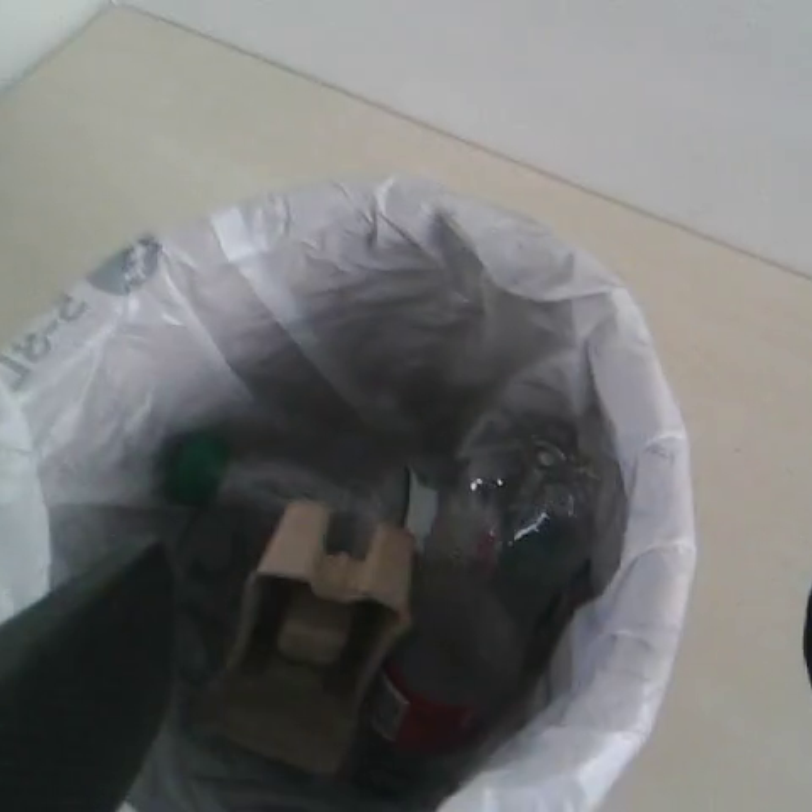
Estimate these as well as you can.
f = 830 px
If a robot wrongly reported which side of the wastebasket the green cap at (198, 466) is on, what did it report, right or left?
Right
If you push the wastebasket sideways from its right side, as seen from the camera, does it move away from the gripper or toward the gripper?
Toward the gripper
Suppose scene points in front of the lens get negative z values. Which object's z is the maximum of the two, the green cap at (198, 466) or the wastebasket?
The wastebasket
